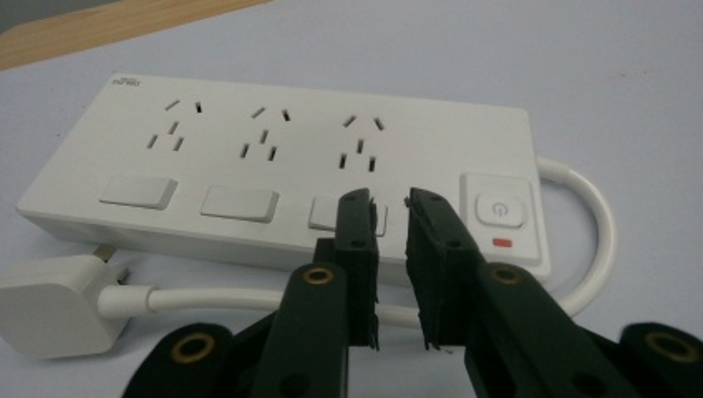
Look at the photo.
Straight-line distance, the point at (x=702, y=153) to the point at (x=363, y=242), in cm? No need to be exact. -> 21 centimeters
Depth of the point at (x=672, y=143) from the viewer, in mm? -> 189 millimeters
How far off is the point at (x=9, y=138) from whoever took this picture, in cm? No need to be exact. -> 20 centimeters
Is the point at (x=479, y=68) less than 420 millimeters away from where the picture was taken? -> Yes
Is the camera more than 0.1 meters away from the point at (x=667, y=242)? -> Yes
